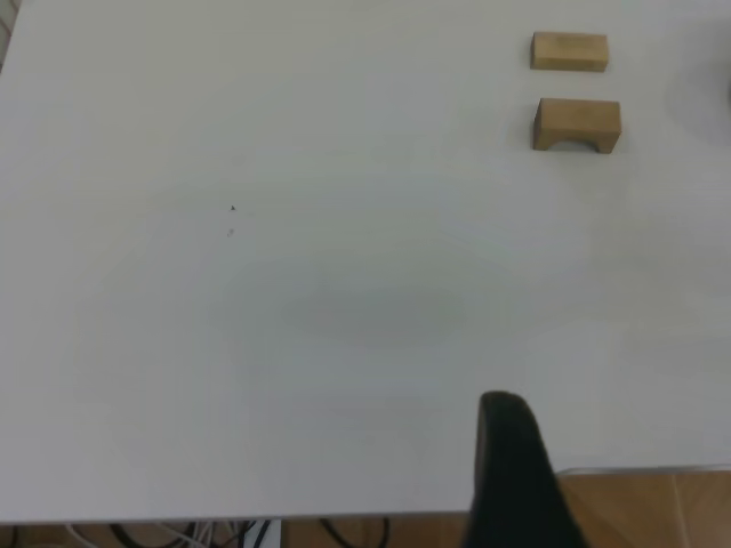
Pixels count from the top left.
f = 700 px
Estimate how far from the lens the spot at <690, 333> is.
Roughly 48.8 centimetres from the viewpoint.
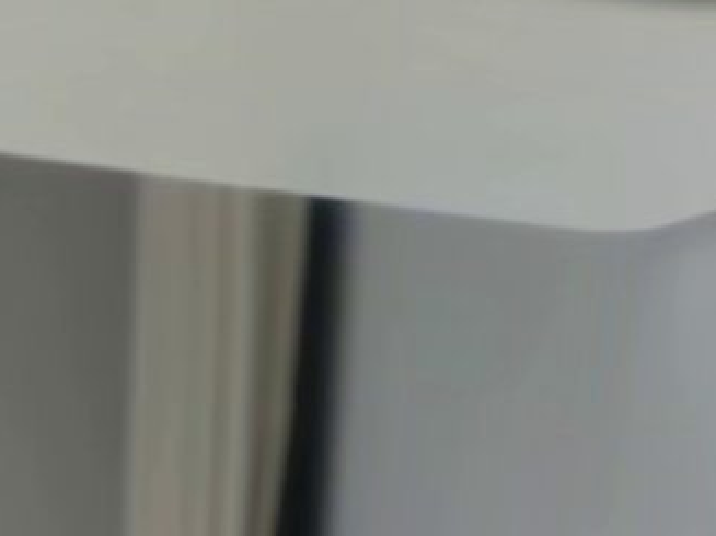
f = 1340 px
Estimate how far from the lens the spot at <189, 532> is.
Roughly 124.7 centimetres from the viewpoint.
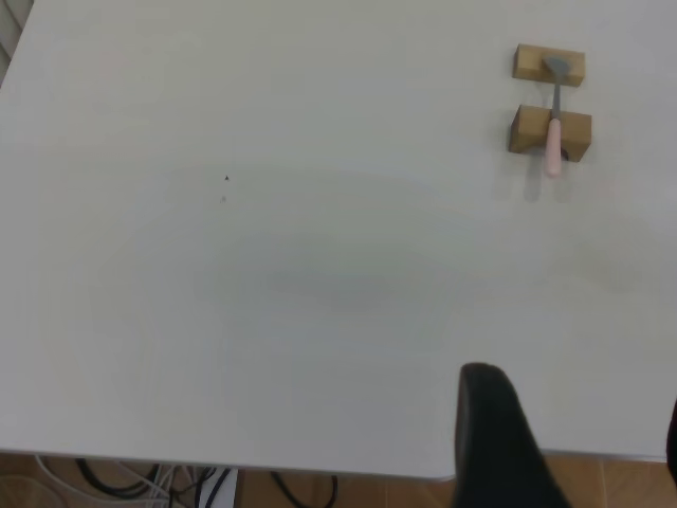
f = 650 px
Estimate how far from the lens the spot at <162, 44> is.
Roughly 60.8 centimetres from the viewpoint.
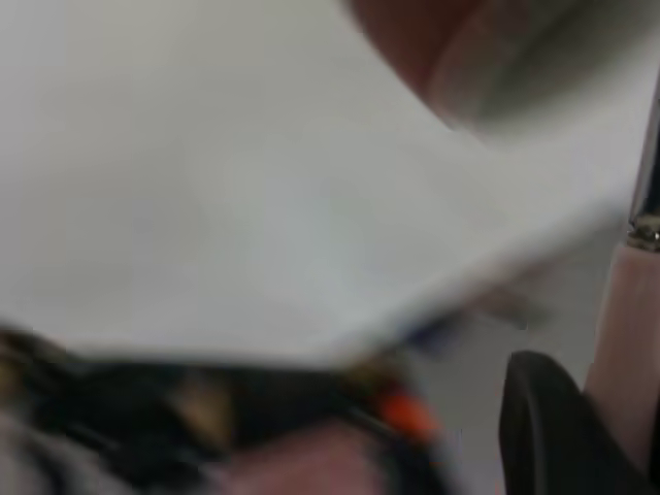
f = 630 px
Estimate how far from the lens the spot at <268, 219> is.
Roughly 38.7 centimetres from the viewpoint.
